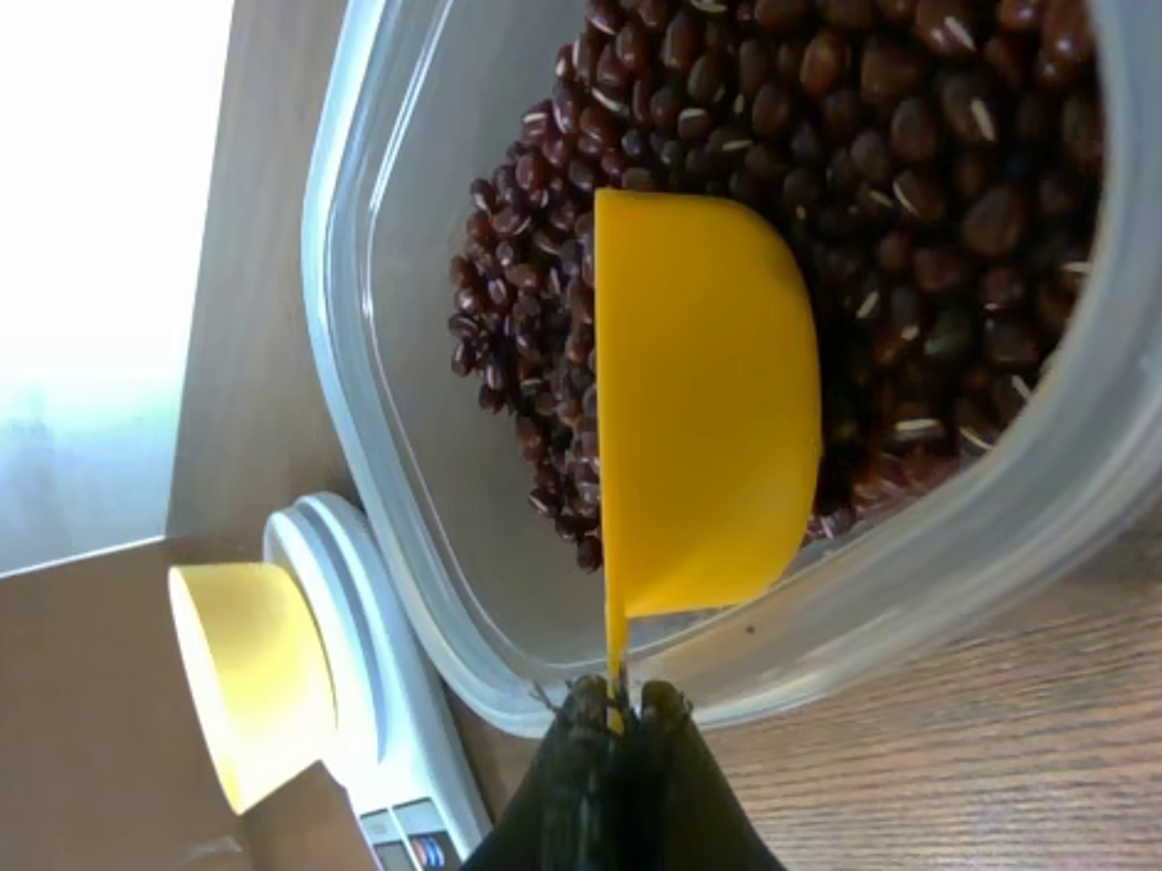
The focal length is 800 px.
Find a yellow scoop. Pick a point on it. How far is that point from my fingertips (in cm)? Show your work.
Where the fingertips would meet: at (635, 720), depth ≈ 9.5 cm
Yellow scoop: at (706, 349), depth ≈ 10.1 cm
Ahead = object depth − fingertip depth = 10.1 − 9.5 = 0.6 cm
Right of the fingertips ≈ 0.9 cm
Down from the fingertips ≈ -4.4 cm
Distance = √(ahead² + right² + down²) = √(0.6² + 0.9² + (-4.4)²) = 4.5 cm
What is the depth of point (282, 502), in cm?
54.6
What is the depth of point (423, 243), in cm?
16.9
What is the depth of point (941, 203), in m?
0.093
